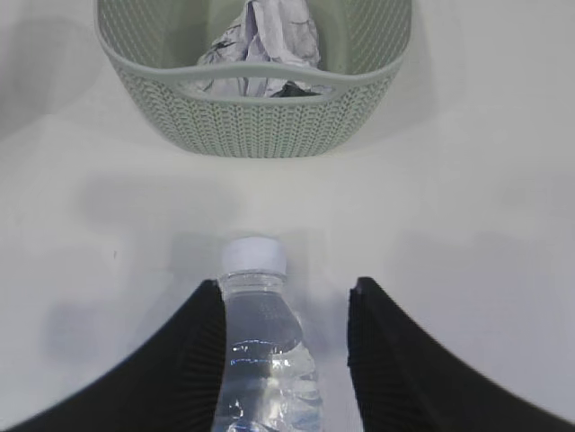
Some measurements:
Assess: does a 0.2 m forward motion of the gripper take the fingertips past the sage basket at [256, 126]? yes
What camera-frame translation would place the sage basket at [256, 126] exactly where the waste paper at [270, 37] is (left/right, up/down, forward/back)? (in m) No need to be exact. right 0.01 m, up 0.05 m, forward 0.03 m
